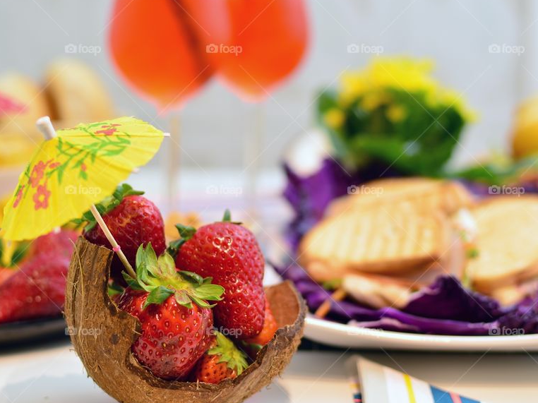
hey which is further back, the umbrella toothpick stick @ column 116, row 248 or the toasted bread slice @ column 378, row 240 The toasted bread slice is the farther one.
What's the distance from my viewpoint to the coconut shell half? Maybe 22.2 inches.
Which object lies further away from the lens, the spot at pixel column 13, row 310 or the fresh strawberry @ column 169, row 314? The spot at pixel column 13, row 310 is more distant.
